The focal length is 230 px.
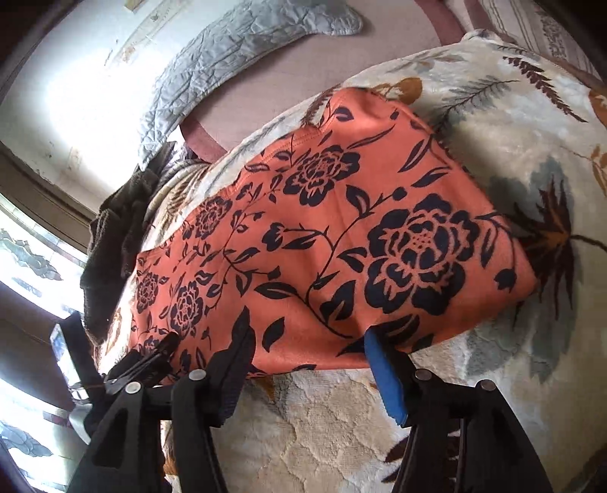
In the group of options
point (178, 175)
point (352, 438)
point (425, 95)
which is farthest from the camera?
point (178, 175)

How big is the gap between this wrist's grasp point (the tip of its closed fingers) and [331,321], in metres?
0.015

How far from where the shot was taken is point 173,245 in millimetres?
335

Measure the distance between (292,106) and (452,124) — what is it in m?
0.402

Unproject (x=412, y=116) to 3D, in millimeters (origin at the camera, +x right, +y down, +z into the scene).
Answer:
(90, -130, 156)

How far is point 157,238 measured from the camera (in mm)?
454

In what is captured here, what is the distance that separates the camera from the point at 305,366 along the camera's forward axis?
0.415 feet

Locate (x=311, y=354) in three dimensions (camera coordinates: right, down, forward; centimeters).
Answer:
(0.2, 4.9, 12.6)

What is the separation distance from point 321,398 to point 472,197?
0.158 meters

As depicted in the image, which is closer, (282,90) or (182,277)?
(182,277)

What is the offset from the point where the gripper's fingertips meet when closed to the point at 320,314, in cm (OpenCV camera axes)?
(0.7, -0.8, 0.9)

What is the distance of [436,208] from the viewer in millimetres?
119

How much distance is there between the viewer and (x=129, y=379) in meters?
0.149

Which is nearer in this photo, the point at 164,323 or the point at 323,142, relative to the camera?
the point at 323,142

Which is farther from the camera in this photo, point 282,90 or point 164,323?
point 282,90

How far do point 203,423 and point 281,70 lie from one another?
0.582 metres

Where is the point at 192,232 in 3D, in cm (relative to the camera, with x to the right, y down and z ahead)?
(-17.0, -5.1, 31.3)

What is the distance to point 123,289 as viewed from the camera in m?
0.514

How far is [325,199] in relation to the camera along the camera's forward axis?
0.593 ft

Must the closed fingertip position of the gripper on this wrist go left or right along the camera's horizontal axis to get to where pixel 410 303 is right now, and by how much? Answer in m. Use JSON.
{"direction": "right", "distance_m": 0.054}

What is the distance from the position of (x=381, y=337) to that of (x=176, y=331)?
0.753 feet

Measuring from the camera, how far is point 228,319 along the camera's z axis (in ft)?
0.592

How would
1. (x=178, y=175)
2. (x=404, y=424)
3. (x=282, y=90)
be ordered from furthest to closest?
(x=178, y=175) > (x=282, y=90) > (x=404, y=424)

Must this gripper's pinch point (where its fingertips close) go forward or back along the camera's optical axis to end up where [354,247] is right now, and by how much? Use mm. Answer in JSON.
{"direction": "forward", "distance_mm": 20}

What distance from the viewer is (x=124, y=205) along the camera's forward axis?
0.549 meters

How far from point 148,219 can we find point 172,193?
0.110 meters

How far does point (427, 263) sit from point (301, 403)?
0.122 metres
